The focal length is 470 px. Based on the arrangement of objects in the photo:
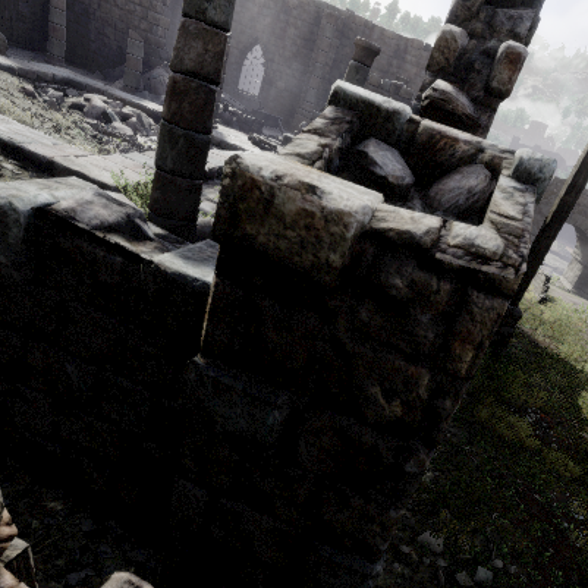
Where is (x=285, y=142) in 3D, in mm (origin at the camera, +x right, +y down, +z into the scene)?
(-170, -5663, 19373)

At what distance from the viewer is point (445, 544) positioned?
4.46 m

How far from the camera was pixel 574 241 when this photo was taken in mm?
70158

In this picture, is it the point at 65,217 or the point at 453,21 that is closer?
the point at 65,217

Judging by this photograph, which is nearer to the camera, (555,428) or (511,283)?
(511,283)

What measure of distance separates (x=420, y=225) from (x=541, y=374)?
9.18 meters

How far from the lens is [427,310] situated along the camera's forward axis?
6.82ft

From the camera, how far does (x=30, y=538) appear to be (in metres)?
3.38

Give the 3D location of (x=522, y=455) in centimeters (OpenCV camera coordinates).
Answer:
(336, 235, 625)

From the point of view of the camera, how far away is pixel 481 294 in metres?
1.98

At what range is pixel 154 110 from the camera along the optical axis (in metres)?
17.9

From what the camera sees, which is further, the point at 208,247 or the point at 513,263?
the point at 208,247

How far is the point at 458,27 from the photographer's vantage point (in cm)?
461

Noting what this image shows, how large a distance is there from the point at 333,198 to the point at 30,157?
8.70m

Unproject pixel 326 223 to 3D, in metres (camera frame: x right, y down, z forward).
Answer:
(0.15, -0.29, 2.10)

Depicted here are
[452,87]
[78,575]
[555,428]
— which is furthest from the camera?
[555,428]

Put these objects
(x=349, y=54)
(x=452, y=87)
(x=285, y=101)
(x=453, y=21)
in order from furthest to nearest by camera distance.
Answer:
(x=285, y=101)
(x=349, y=54)
(x=453, y=21)
(x=452, y=87)

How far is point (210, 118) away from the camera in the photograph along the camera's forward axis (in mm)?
5737

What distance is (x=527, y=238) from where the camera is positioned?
2072 millimetres

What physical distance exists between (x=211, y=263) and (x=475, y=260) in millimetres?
1698

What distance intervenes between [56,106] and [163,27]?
35.9 ft

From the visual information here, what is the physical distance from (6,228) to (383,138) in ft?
7.42

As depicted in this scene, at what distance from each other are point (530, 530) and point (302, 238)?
497 centimetres
